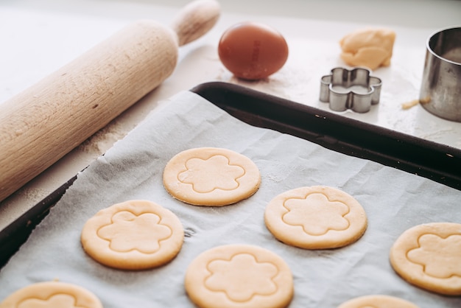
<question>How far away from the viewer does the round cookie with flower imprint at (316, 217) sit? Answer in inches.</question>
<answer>Estimated at 22.3in.</answer>
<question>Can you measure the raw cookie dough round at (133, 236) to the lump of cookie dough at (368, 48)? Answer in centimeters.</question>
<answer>Roughly 28.4cm.</answer>
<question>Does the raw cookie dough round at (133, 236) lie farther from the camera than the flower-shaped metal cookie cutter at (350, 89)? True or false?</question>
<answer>false</answer>
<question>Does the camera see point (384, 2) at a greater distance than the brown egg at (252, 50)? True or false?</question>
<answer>true</answer>
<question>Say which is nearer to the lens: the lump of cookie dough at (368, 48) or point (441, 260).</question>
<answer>It looks like point (441, 260) is nearer.</answer>
